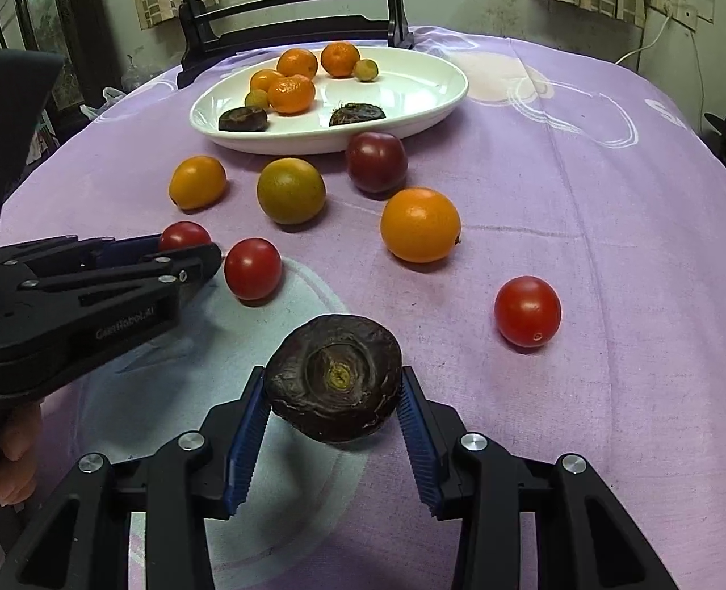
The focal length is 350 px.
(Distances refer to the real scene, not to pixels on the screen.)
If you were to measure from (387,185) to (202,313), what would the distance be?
4.97 inches

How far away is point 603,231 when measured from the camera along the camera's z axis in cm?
18.0

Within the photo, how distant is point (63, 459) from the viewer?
11.2 cm

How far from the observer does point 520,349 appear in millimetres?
143

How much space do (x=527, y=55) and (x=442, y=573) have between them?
547mm

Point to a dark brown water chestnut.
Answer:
[335, 377]

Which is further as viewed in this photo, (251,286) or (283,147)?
(283,147)

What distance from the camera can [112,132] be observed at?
13.46 inches

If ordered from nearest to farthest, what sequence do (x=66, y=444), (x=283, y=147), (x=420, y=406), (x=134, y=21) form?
(x=420, y=406) < (x=66, y=444) < (x=283, y=147) < (x=134, y=21)

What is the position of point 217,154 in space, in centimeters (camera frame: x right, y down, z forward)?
(-12.2, -12.0, 26.3)

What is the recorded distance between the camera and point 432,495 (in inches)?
2.80

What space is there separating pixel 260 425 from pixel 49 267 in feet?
0.429

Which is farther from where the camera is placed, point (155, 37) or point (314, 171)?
point (155, 37)

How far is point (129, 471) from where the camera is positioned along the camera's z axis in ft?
0.205

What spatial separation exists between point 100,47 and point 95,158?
1363mm

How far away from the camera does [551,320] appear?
12.8 cm

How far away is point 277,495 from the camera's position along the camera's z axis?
0.368 feet

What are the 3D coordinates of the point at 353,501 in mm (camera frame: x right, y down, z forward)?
(-2, 74, 110)
